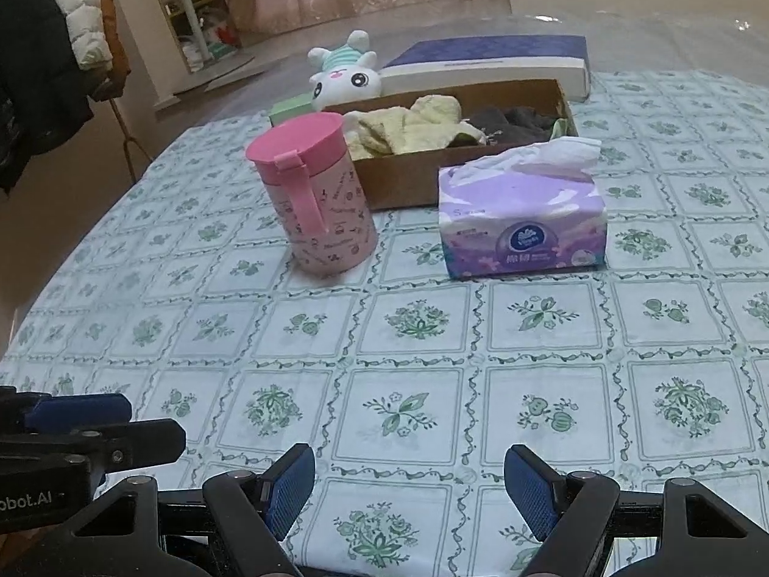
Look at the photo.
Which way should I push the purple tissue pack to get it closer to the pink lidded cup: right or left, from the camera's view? Left
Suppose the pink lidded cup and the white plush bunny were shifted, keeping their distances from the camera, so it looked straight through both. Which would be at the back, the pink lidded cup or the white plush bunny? The white plush bunny
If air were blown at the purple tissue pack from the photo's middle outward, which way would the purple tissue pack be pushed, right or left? Right
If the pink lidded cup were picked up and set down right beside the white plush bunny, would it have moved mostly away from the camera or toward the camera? Away from the camera
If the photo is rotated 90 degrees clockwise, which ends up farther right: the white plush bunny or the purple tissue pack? The white plush bunny
